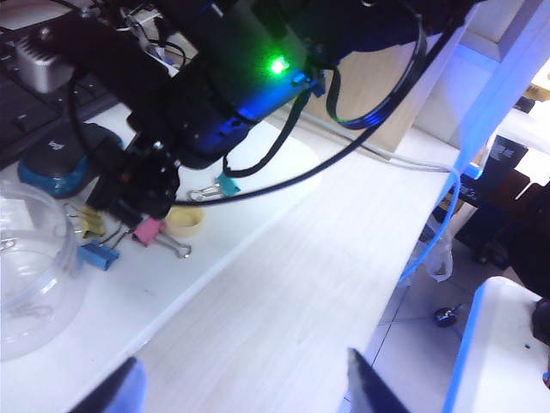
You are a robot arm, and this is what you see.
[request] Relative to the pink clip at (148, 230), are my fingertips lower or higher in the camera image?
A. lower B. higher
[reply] A.
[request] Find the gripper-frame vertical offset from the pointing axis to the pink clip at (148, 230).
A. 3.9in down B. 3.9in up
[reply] A.
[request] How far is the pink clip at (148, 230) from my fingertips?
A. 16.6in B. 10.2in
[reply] B.
